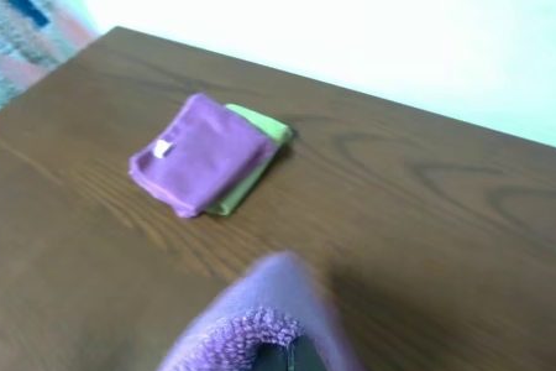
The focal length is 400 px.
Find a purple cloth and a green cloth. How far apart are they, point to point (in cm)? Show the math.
Purple cloth: pixel (220, 147), depth ≈ 49.6 cm
Green cloth: pixel (273, 127), depth ≈ 53.0 cm
Difference across the image ≈ 7.3 cm
Depth difference = 53.0 - 49.6 = 3.4 cm
Total distance = sqrt(difference across the image^2 + depth difference^2) = sqrt(7.3^2 + 3.4^2) = 8.1 cm
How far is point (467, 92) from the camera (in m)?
0.50
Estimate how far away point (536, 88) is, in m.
0.45
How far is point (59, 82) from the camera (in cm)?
74.1
